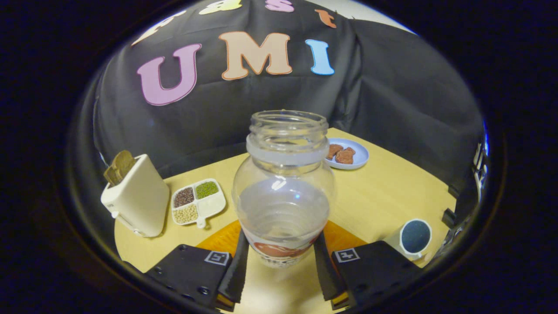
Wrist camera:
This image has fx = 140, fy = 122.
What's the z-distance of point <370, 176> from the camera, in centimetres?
approx. 36.5 cm
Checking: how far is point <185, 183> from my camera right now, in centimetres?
approx. 37.1 cm
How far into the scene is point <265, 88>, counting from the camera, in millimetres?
approx. 548 mm
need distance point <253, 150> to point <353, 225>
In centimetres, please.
approx. 27.1 cm
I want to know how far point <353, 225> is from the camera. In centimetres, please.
approx. 23.3 cm
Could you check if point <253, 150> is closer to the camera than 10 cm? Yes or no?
yes
